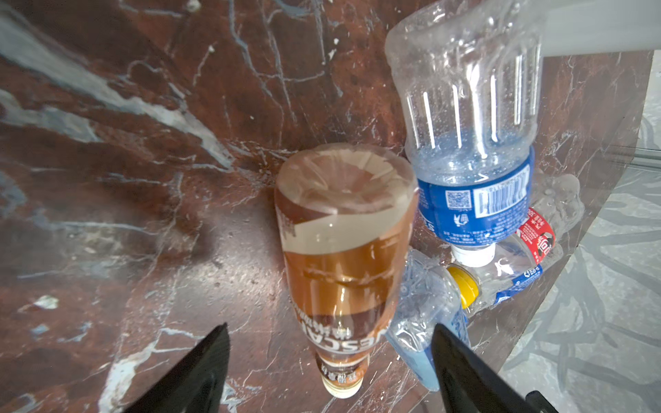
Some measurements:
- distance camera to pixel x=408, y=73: 0.11 m
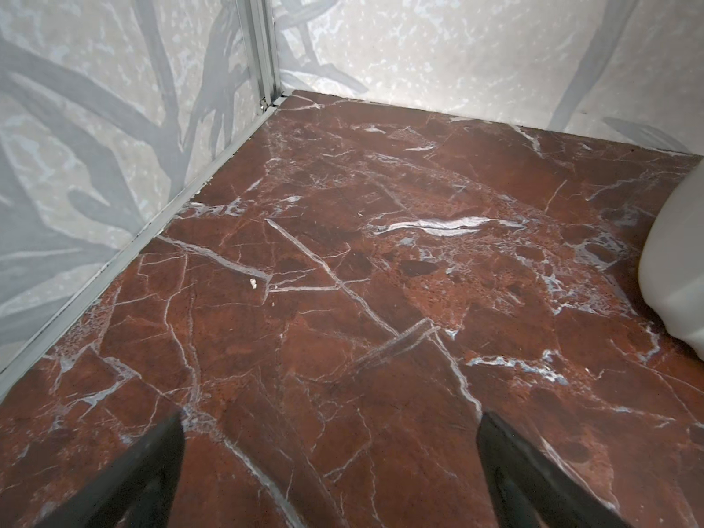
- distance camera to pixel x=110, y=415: 0.15 m
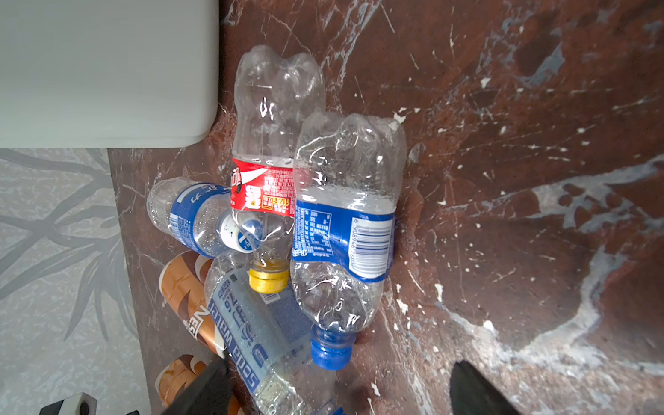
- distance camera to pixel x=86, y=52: 0.22 m
